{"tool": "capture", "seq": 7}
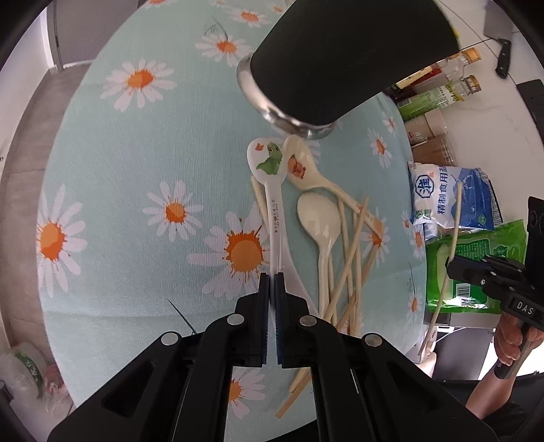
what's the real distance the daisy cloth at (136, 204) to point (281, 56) 142 mm
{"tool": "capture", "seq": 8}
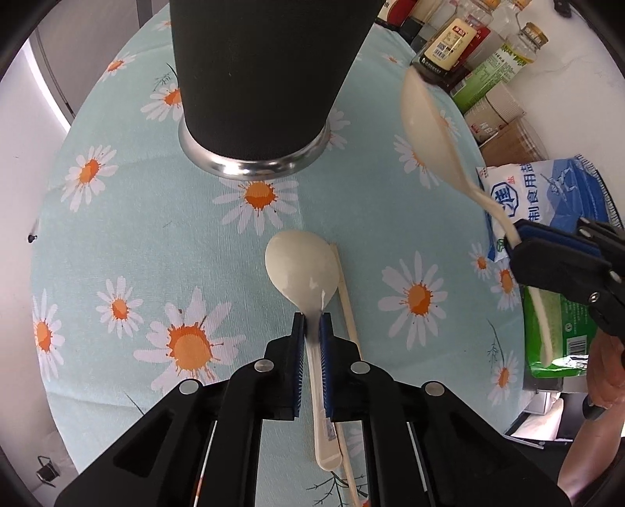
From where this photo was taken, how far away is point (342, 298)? 147 mm
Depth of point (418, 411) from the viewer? 63 mm
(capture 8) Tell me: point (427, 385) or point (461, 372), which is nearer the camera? Point (427, 385)
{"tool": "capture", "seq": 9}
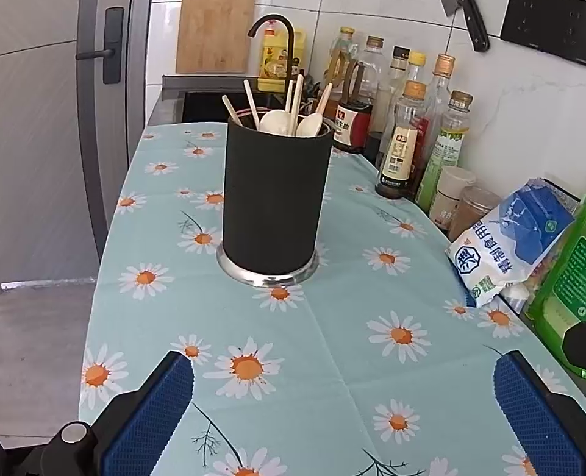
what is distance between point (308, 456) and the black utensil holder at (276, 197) 228 mm
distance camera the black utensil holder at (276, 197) 355 mm
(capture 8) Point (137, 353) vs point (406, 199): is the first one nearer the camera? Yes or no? Yes
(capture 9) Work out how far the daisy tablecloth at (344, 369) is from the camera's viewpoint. 316 mm
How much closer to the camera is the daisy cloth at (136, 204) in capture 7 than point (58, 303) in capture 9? 1353 mm
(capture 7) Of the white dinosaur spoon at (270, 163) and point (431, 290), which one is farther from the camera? Point (431, 290)
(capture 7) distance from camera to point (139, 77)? 108 mm
